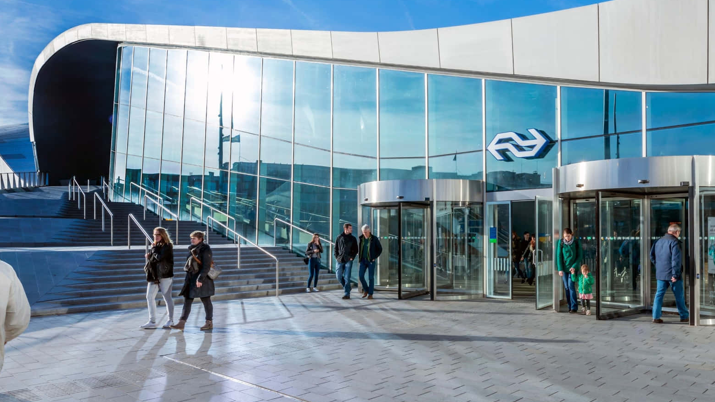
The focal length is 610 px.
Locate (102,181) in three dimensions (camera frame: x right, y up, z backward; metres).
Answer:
(-13.72, 1.07, -32.93)

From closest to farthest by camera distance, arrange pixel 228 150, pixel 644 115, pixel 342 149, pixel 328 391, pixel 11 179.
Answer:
pixel 328 391 → pixel 644 115 → pixel 342 149 → pixel 228 150 → pixel 11 179

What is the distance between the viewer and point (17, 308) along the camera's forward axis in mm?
3316

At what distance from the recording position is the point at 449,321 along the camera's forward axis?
398 inches

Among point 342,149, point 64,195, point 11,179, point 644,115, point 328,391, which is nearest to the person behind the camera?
point 328,391

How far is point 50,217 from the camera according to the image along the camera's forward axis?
20.7 meters

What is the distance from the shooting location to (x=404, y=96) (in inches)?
639

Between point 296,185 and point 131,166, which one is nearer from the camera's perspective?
point 296,185

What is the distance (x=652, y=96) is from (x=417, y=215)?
5.60 meters

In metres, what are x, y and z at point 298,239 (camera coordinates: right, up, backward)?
(-1.85, -1.20, -19.01)

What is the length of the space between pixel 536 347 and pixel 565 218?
4.65 metres

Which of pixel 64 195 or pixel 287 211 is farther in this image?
pixel 64 195

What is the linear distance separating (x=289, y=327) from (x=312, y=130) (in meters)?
10.5

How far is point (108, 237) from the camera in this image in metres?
17.9

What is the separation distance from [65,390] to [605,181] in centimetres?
850

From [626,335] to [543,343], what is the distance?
1535mm

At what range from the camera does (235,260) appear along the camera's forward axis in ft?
53.0

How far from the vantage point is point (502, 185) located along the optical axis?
1410 cm

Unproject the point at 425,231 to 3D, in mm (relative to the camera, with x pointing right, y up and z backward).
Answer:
(1596, -722, -14086)

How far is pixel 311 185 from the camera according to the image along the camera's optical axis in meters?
18.9

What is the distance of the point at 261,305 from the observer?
1218 centimetres

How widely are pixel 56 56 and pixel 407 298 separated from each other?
26.3m
